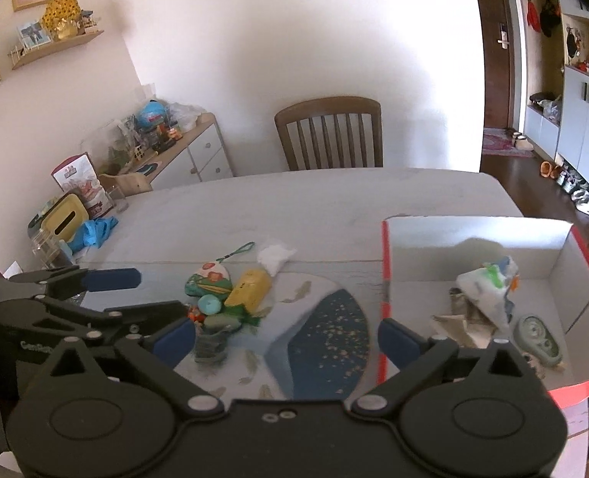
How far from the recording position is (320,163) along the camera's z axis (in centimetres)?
129.6

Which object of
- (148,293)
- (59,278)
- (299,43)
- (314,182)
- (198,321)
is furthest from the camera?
(299,43)

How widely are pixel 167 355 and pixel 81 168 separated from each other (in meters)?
0.911

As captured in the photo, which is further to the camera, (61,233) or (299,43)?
(299,43)

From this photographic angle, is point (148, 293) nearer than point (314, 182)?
Yes

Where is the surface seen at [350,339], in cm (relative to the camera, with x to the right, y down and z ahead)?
(7.0, 12.3, 33.3)

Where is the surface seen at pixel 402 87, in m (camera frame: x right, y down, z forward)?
(0.466, -0.661, 1.051)

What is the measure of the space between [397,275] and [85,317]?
14.09 inches

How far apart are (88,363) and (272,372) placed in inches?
11.51

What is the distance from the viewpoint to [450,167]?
4.086ft

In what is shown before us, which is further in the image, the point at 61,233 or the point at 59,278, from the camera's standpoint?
the point at 61,233

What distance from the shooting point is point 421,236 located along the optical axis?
0.324 metres

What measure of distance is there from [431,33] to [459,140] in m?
0.526

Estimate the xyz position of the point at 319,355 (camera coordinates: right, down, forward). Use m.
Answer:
(0.031, 0.141, 0.326)

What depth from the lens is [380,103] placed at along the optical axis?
112.5cm

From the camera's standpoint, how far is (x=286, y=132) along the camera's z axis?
3.858 feet

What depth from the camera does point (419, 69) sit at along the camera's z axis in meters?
0.976

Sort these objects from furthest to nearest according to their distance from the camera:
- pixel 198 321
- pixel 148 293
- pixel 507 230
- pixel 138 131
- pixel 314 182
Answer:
pixel 138 131 > pixel 314 182 > pixel 148 293 > pixel 198 321 > pixel 507 230

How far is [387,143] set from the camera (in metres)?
1.245

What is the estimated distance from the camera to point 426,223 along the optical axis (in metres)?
0.313

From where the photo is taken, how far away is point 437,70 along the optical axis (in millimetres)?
954

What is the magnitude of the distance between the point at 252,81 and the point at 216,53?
226mm

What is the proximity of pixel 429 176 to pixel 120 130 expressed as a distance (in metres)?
1.130
